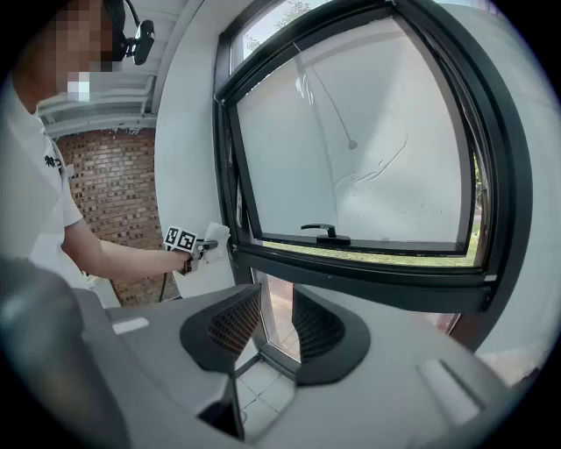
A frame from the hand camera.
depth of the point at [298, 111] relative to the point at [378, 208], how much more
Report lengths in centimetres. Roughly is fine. about 6 cm
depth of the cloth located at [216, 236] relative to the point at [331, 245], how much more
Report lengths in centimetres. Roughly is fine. about 10 cm
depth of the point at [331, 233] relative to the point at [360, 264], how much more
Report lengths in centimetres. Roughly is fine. about 13 cm
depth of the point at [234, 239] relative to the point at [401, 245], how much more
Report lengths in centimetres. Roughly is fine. about 29 cm
